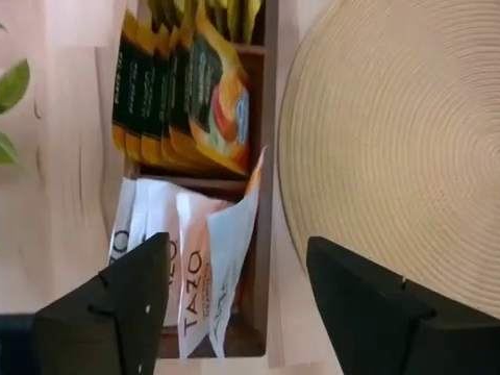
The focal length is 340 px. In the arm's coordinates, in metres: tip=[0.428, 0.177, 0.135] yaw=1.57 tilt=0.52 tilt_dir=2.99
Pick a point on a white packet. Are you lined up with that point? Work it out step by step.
White packet: at (195, 204)
Where the gripper would land: (229, 249)
Error right in the picture ≈ -0.015 m
Error up in the picture ≈ 0.020 m
Picture right, in the arm's axes = (cos(yaw), sin(yaw)) = (cos(1.57), sin(1.57)) = (0.001, 1.000)
Picture up, in the arm's axes = (-sin(yaw), cos(yaw)) = (-1.000, 0.001)
Move = error right * picture right + error up * picture up = -0.015 * (0.001, 1.000) + 0.020 * (-1.000, 0.001) = (-0.020, -0.015) m
Target = tip + move = (0.428, 0.177) + (-0.020, -0.015) = (0.408, 0.162) m
Length of the move = sqrt((-0.020)^2 + (-0.015)^2) = 0.025 m
Lined up (within 0.02 m)? 0.025 >= 0.02, so no
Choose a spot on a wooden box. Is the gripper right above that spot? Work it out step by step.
Wooden box: at (223, 186)
Where the gripper would land: (229, 249)
Error right in the picture ≈ 0.000 m
Error up in the picture ≈ 0.032 m
Picture right, in the arm's axes = (cos(yaw), sin(yaw)) = (cos(1.57), sin(1.57)) = (0.001, 1.000)
Picture up, in the arm's axes = (-sin(yaw), cos(yaw)) = (-1.000, 0.001)
Move = error right * picture right + error up * picture up = 0.000 * (0.001, 1.000) + 0.032 * (-1.000, 0.001) = (-0.032, 0.000) m
Target = tip + move = (0.428, 0.177) + (-0.032, 0.000) = (0.396, 0.177) m
Length of the move = sqrt((-0.032)^2 + 0.000^2) = 0.032 m
Lined up (within 0.02 m)? 0.032 >= 0.02, so no
